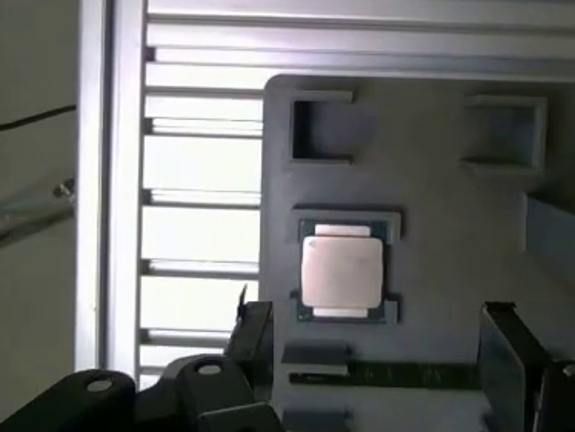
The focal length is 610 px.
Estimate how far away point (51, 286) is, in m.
1.18
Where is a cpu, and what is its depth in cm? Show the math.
Position in the image: (342, 272)
Edges: (340, 316), (344, 224)
Size in the image = √((344 - 340)² + (316 - 224)²) = 92 px
Actual size ≈ 4.9 cm
Depth = focal length · actual size / size in the image = 610 · 4.9 / 92 = 32.5 cm
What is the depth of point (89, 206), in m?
0.34
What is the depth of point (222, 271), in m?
0.34
